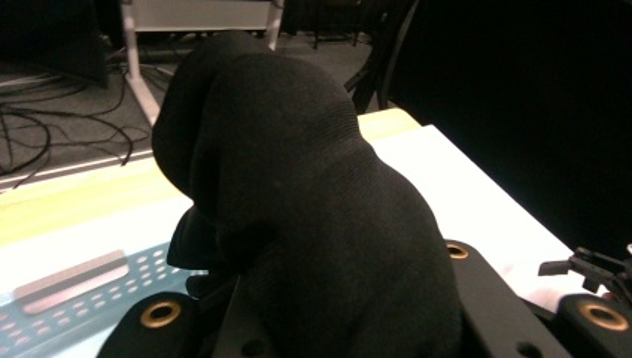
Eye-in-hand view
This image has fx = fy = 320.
Determine whether pixel 389,225 is positioned farther from the camera than pixel 51,260. Answer: no
What depth does the camera see pixel 546,84 at (mm)? Use a full sentence. Answer: From the lens, pixel 546,84 is about 1190 mm away.
Depth-wise, how much farther is pixel 427,193 than pixel 267,118 (mm)? Use a full sentence. Answer: Compared with pixel 267,118, pixel 427,193 is farther from the lens by 553 mm.
depth from camera for pixel 33,212
[mm] Use a full sentence. Answer: The range from the camera to pixel 33,212 is 407 mm.
Using depth, how far is pixel 546,84 from pixel 51,260 (mm)? Use a full sentence. Answer: A straight line from pixel 546,84 to pixel 51,260 would be 1487 mm long.
Distance of pixel 444,121 from the lens (mm)? Use a full sentence. Answer: From the viewpoint of this photo, pixel 444,121 is 1575 mm away.
